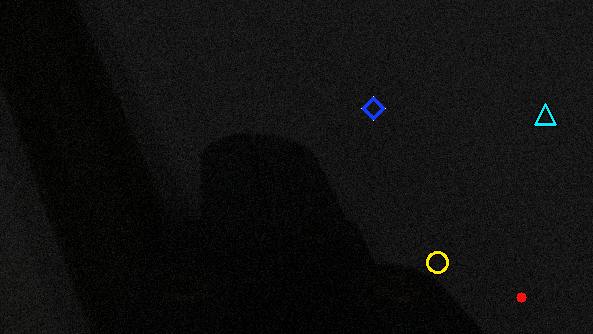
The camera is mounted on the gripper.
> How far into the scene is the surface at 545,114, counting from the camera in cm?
13.6 centimeters
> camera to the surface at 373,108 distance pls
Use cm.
13.0 centimeters
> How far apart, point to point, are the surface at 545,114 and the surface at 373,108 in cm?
3.5 centimeters
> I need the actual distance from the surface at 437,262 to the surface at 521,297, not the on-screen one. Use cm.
1.7 centimeters
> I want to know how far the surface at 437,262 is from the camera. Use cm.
12.5 centimeters
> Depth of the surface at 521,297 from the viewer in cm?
12.6 centimeters
